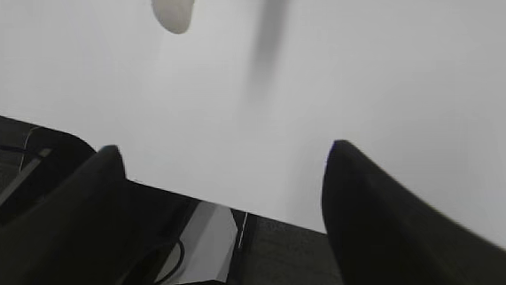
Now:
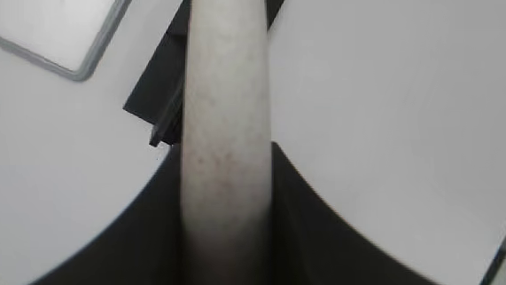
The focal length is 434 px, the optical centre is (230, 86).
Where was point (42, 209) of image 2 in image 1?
[132, 77]
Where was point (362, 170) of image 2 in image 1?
out of view
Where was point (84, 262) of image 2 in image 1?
on the gripper
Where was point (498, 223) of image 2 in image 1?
out of view
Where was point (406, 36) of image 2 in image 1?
out of view
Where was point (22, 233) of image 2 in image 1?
[120, 106]
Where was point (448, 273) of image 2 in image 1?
out of view
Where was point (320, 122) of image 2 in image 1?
out of view
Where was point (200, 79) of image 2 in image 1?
moved
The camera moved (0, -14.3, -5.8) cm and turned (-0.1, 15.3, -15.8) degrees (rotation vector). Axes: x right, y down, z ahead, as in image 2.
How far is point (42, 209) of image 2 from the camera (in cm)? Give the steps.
In image 1: (132, 77)
Lens distortion: small
Without the rotation = (132, 77) rotated by (0.1, -15.3, 15.8) degrees = (8, 29)
Shift in y = 29 − 209 = -180 px
Pixels from centre = 29 − 86 = -57 px
Depth = (focal length × move down − pixels from centre × move ahead) / shift = (434 × (-14.3) − (-57) × (-5.8)) / (-180) = (-6206.2 − 330.6) / (-180) = -6536.8 / (-180) = 36.3 cm
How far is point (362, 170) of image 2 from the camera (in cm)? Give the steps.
In image 1: out of view, so can't triangulate
Depth ≈ 40.6 cm
